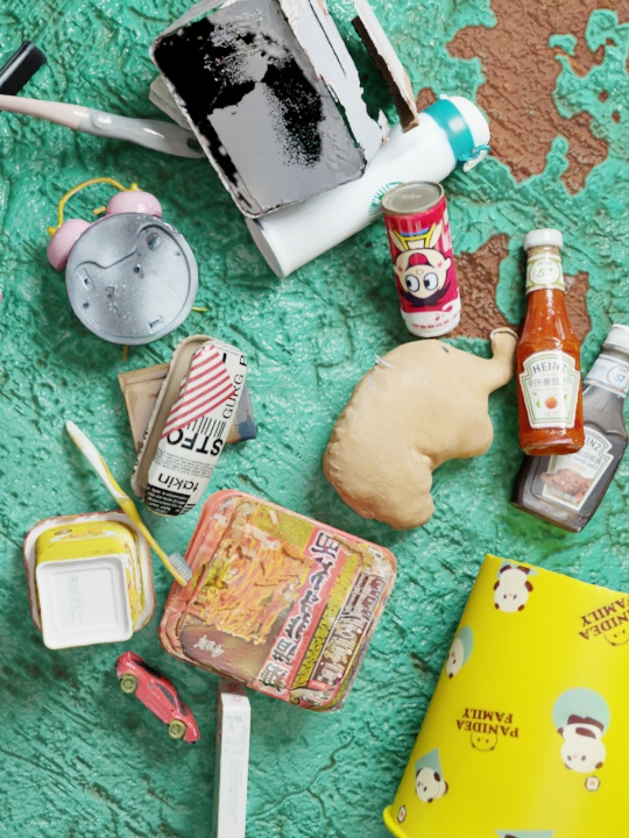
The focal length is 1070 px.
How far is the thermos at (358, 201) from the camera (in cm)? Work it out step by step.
Edges: (260, 252), (483, 112)
Physical span across the view ≈ 23.7 cm
Span in the image = sqrt((483 - 260)^2 + (252 - 112)^2) = 263 px
Distance from the camera = focal length * physical span / span in the image = 1070 * 23.7 / 263 = 96.4 cm
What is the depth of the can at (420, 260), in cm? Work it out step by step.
Edges: (408, 182), (437, 337)
Physical span across the view ≈ 13.9 cm
Span in the image = sqrt((437 - 408)^2 + (337 - 182)^2) = 158 px
Distance from the camera = focal length * physical span / span in the image = 1070 * 13.9 / 158 = 94.1 cm
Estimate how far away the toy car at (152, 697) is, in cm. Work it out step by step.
Edges: (117, 659), (199, 736)
Physical span across the view ≈ 10.5 cm
Span in the image = sqrt((199 - 117)^2 + (736 - 659)^2) = 112 px
Distance from the camera = focal length * physical span / span in the image = 1070 * 10.5 / 112 = 100.3 cm
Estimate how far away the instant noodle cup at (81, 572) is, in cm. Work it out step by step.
Edges: (89, 513), (89, 644)
Physical span across the view ≈ 11.7 cm
Span in the image = 644 - 513 = 131 px
Distance from the camera = focal length * physical span / span in the image = 1070 * 11.7 / 131 = 95.6 cm
